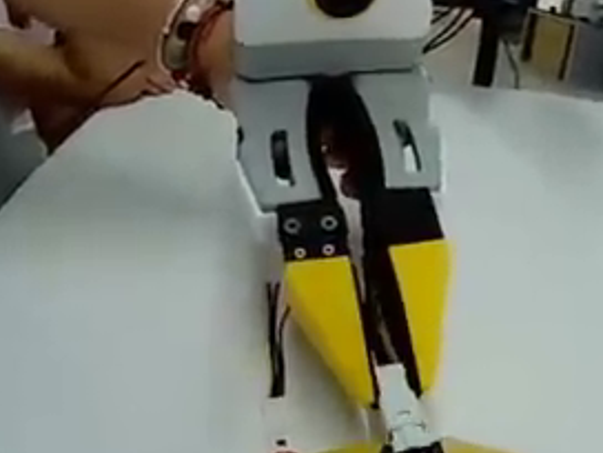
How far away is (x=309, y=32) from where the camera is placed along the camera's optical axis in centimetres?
15.8

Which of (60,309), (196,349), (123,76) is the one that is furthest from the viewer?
(123,76)

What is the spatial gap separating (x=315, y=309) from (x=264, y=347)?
4.9 cm

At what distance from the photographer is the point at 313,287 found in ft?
0.540

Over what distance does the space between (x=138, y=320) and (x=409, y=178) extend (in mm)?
141

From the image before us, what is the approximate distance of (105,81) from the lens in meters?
0.496

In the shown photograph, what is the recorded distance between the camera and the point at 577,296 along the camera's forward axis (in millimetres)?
223

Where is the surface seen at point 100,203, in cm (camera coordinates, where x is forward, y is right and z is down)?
(31.5, -14.5, -1.7)

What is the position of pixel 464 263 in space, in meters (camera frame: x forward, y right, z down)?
(0.252, 0.091, 0.021)

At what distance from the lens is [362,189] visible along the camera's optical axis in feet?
0.633

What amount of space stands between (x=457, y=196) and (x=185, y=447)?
9.84 inches

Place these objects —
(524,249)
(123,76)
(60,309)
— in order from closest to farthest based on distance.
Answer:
(60,309), (524,249), (123,76)

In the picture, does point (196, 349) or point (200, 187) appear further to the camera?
point (200, 187)

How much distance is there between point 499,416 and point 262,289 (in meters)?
0.128

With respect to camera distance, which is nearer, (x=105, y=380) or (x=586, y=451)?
(x=586, y=451)

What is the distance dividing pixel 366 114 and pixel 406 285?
7.1cm

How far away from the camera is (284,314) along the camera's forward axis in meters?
0.218

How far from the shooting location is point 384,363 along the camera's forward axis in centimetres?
16.2

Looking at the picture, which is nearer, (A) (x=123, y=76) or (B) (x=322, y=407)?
(B) (x=322, y=407)

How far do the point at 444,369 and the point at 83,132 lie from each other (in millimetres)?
419

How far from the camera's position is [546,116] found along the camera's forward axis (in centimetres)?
52.9

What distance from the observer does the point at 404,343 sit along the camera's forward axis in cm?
16.2

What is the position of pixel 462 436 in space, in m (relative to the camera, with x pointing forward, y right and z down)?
(0.155, 0.057, 0.079)
